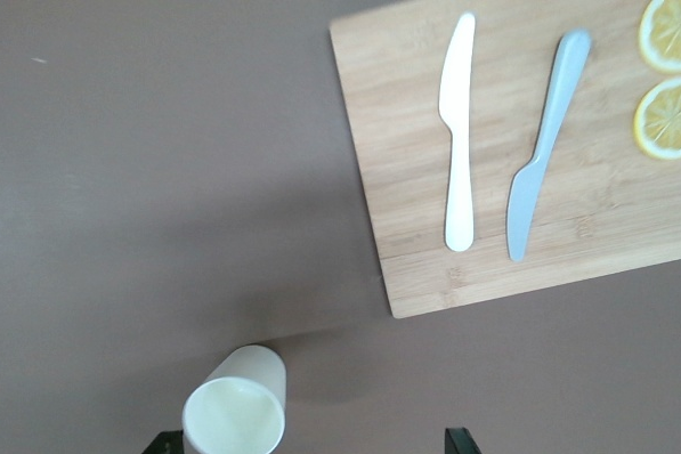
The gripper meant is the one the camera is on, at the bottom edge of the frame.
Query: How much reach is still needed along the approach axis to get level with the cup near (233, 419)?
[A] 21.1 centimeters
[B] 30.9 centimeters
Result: A
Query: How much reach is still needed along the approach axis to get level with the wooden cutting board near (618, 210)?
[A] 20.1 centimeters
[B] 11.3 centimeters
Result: A
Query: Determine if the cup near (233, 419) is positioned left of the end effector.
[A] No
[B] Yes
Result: B
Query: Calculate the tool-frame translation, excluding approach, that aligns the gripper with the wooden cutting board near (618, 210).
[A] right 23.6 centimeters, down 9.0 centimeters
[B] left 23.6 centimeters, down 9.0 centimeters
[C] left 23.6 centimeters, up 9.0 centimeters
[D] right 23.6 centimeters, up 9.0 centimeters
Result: D
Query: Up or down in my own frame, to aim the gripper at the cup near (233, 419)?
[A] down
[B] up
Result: A
